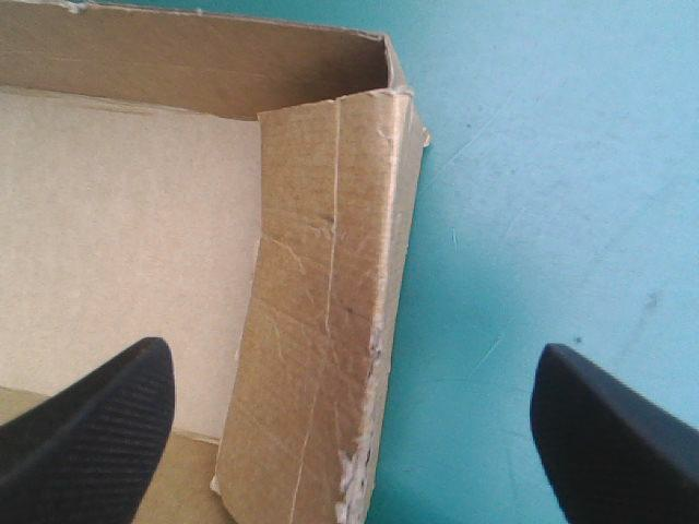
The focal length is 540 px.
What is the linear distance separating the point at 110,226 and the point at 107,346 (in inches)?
2.71

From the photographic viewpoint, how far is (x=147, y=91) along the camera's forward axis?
28.0 cm

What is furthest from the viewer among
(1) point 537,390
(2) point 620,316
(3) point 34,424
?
(2) point 620,316

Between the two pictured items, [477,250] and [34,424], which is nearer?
[34,424]

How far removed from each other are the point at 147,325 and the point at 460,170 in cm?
19.2

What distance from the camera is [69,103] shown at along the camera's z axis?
1.031 feet

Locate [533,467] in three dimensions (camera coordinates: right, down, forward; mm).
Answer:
(90, 112, 264)

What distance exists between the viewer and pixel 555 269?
0.262 meters

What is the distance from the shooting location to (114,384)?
0.095m

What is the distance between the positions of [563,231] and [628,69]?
0.081 meters

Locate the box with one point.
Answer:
[329, 307]

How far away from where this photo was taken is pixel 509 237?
0.267 m

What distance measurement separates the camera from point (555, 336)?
0.861 feet

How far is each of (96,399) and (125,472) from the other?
0.019 metres

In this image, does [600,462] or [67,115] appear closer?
[600,462]

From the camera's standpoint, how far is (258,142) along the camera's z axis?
0.959ft

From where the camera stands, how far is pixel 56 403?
0.089 metres

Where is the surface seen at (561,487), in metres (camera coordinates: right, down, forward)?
(0.042, 0.050, 0.108)
